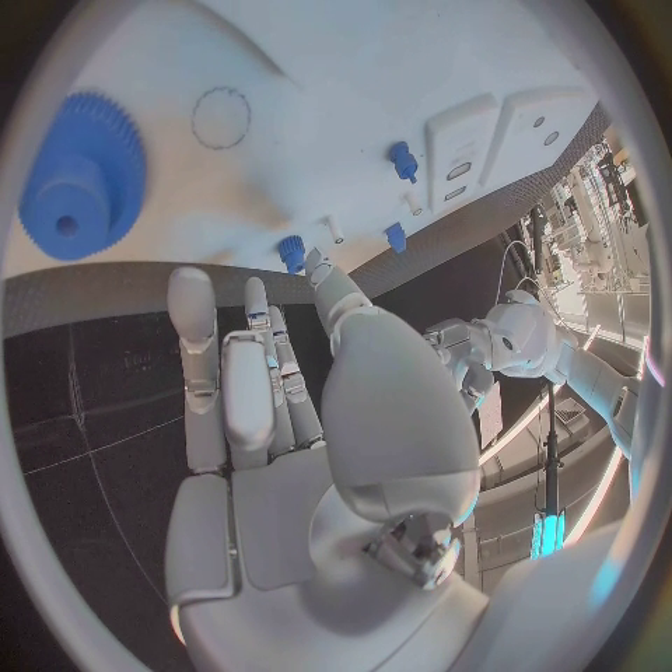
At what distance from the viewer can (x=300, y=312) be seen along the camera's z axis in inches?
35.78

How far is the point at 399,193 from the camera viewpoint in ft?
0.47

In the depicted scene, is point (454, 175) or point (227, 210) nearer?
point (227, 210)

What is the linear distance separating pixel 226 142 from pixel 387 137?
0.09m

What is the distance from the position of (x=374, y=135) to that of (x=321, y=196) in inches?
1.93

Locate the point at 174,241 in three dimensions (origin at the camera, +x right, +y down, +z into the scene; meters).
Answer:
(-0.097, -0.047, 0.088)

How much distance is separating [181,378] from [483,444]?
1.60m

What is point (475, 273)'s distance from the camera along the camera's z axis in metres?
0.59

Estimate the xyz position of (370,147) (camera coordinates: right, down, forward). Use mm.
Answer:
(24, -89, 89)

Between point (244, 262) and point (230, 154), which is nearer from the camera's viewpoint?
point (230, 154)

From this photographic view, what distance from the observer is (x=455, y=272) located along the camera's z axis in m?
0.64

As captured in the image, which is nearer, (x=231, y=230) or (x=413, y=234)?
(x=231, y=230)

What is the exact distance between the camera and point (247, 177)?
7.8 centimetres

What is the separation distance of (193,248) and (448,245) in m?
0.47

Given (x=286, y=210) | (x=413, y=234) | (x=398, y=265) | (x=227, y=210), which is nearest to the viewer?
(x=227, y=210)

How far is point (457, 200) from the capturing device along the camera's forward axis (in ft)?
0.55

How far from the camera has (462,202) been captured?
182mm

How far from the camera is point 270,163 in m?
0.08

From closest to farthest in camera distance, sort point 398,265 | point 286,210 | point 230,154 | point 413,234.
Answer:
point 230,154
point 286,210
point 413,234
point 398,265

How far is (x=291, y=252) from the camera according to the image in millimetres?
143

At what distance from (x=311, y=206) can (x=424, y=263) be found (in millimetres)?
437

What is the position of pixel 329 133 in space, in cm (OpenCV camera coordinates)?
(0.0, -8.1, 7.4)

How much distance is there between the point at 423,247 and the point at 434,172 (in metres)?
0.23
